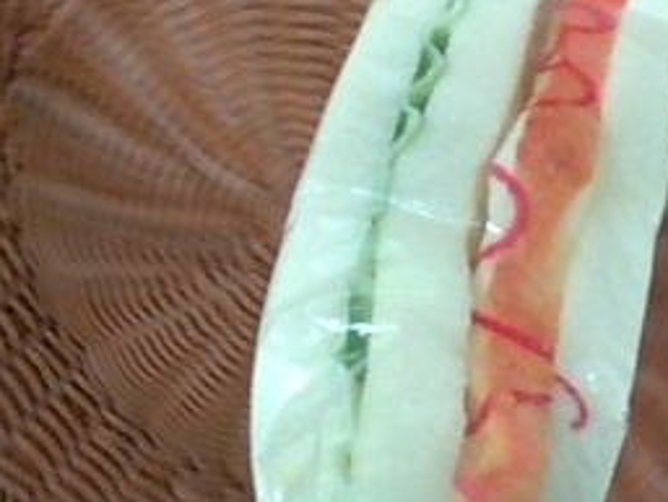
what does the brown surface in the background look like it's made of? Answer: woven wicker or rattan
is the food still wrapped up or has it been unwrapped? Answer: it's still wrapped in clear plastic.
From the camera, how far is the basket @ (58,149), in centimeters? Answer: The camera sees the basket @ (58,149) at a depth of 34.5 cm.
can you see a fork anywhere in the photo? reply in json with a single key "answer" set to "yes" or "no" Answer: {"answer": "no"}
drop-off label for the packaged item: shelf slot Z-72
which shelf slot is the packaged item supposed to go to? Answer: slot Z-72
